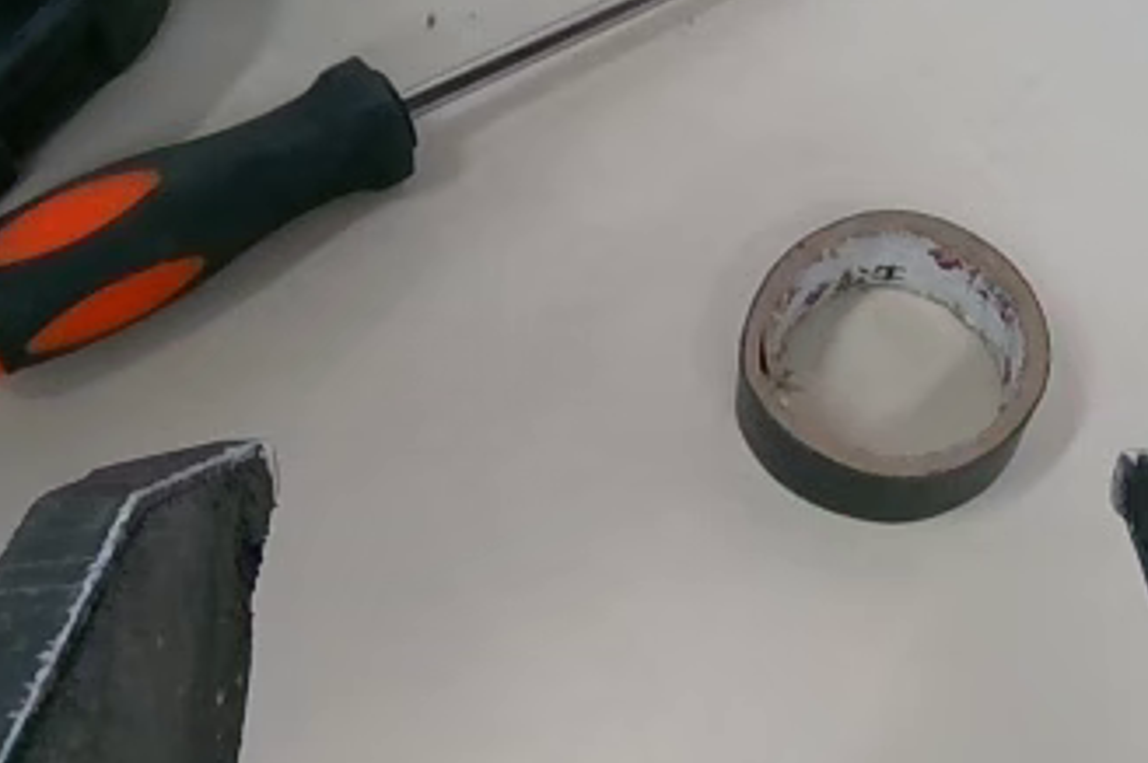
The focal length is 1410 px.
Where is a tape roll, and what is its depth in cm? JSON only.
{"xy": [932, 260], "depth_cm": 24.9}
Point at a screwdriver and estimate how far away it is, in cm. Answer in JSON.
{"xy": [110, 246], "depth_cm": 23.8}
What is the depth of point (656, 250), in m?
0.260
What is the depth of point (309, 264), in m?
0.260
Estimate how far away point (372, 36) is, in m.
0.284
